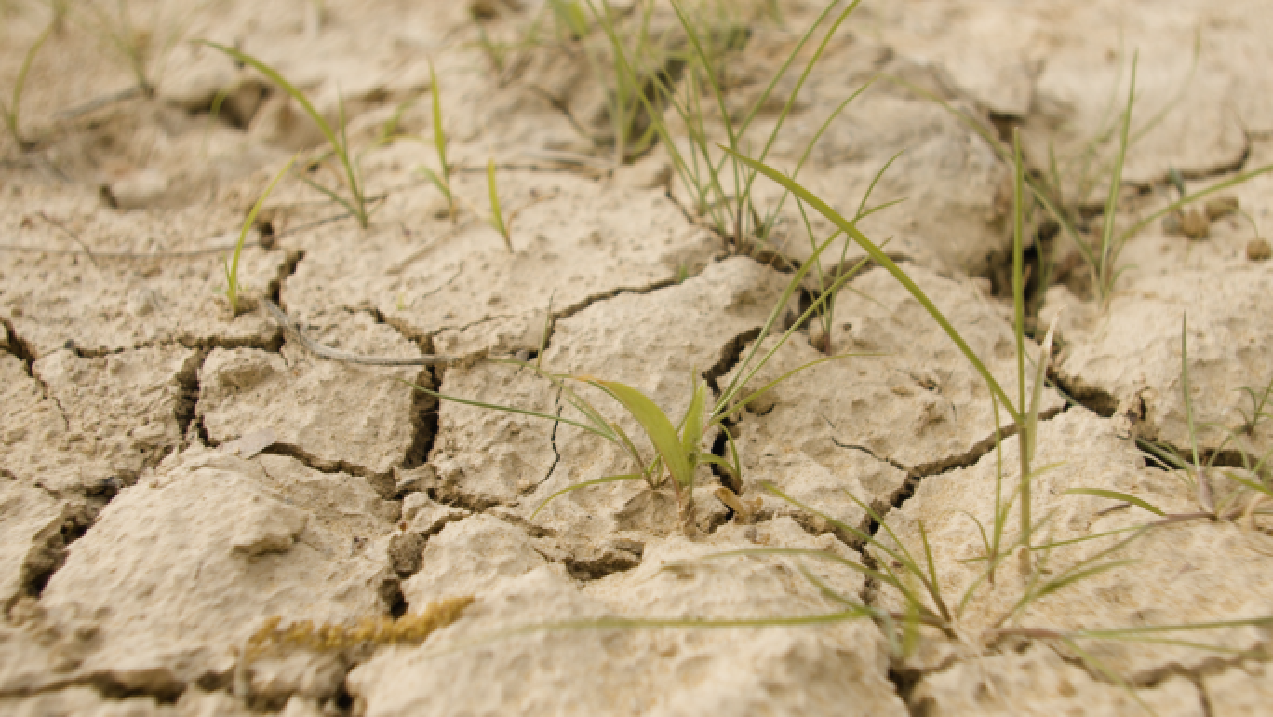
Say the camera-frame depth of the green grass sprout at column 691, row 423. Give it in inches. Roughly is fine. 7
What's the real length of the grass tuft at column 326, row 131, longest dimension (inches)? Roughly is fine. 3
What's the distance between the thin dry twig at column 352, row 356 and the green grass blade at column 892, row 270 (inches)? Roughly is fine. 5
